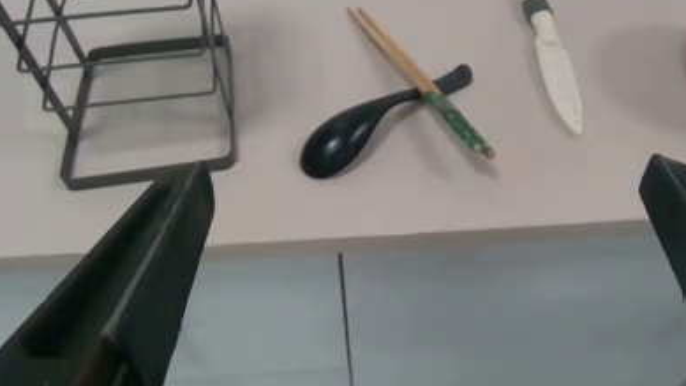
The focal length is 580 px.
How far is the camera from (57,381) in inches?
2.96

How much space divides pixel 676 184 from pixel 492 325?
0.41 metres

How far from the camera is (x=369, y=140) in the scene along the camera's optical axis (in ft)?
1.30

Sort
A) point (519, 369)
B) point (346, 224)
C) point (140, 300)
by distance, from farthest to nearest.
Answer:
point (519, 369)
point (346, 224)
point (140, 300)

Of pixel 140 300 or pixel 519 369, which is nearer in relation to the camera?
pixel 140 300

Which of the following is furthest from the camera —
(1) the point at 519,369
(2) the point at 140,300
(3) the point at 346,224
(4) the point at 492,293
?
(1) the point at 519,369

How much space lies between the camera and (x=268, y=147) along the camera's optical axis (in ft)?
1.34

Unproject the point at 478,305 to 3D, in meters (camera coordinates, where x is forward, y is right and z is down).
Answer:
(0.466, 0.112, 0.093)

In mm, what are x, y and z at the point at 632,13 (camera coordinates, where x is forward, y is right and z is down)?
(539, 280, -174)

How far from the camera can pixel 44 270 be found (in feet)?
1.32

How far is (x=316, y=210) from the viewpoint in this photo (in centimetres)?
37.0

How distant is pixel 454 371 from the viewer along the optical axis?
22.69 inches

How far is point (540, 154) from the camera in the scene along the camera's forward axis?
1.325 feet

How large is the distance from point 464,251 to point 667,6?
0.36 meters

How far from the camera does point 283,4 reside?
543 mm

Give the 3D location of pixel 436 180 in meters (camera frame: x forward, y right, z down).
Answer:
(0.387, 0.064, -0.008)

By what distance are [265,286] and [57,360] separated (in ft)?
1.14

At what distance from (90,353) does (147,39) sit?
0.47 metres

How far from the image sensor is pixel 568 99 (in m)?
0.44

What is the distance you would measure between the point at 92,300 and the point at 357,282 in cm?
34.1

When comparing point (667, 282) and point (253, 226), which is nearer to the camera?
point (253, 226)

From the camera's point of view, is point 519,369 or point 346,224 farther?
point 519,369

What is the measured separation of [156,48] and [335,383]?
14.06 inches
